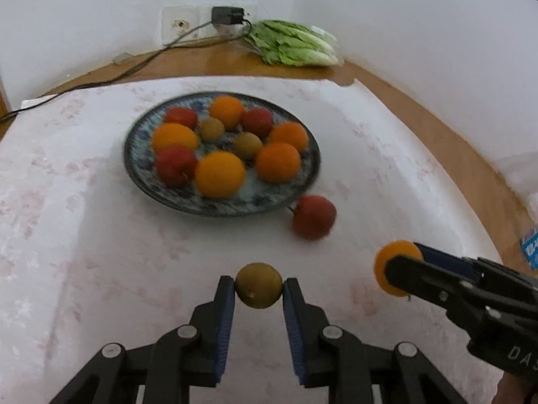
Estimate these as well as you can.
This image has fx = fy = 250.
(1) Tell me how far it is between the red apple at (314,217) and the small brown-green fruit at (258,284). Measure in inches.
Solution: It comes to 2.9 inches.
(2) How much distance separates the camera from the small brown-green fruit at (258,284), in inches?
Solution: I'd say 4.5 inches.
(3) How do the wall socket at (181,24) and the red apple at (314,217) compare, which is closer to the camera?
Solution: The red apple is closer to the camera.
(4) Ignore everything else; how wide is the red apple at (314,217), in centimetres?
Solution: The red apple at (314,217): about 3.0 centimetres.
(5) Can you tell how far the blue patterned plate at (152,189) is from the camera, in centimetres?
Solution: The blue patterned plate at (152,189) sits about 17.0 centimetres away.
